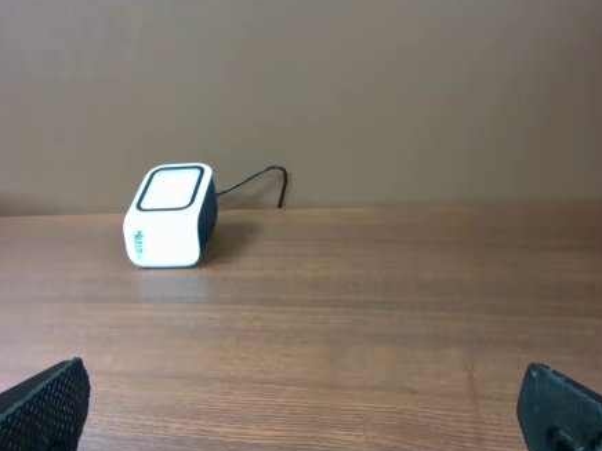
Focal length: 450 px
From where this photo was taken, how far away is the spot at (112, 131) in centimeters? Roughly is fine. Answer in a sentence. -> The estimated depth of the spot at (112, 131) from the camera is 64 centimetres.
Ranking the spot at (340, 413) and the spot at (470, 284) by distance from the camera, which comes out farther? Answer in a sentence. -> Looking at the spot at (340, 413) and the spot at (470, 284), the one further back is the spot at (470, 284).
Which of the spot at (268, 206) and the spot at (394, 75) is at the front, depth-wise? Answer in a sentence. -> For the spot at (268, 206) versus the spot at (394, 75), closer to the camera is the spot at (394, 75).
Give me the range from the camera to the spot at (459, 255). In centimeters, please. Roughly is fine. Answer in a sentence. -> The image puts the spot at (459, 255) at a depth of 49 centimetres.
Estimate the distance from the camera to the spot at (315, 418). In centimeters, please. Roughly is fine. Answer in a sentence. -> The depth of the spot at (315, 418) is 31 centimetres.
